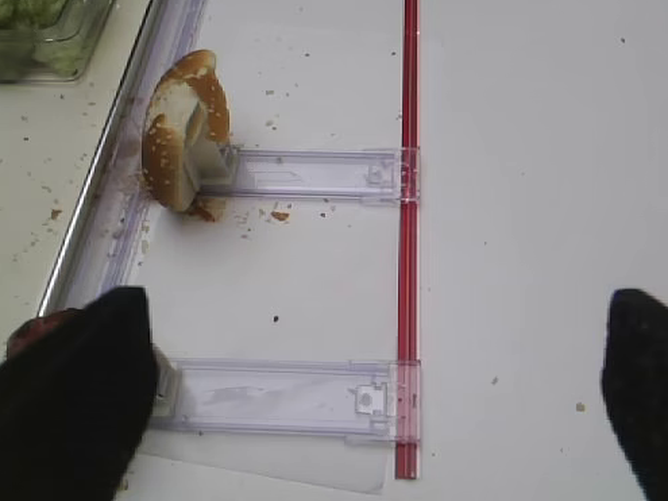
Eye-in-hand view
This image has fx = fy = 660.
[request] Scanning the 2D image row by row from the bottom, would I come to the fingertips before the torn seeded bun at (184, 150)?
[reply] yes
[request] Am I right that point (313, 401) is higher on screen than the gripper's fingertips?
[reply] no
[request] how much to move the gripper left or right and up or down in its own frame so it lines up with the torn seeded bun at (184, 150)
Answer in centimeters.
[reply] 9.9 centimeters left; 4.8 centimeters down
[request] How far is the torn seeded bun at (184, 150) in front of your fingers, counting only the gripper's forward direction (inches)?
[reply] 8.6 inches
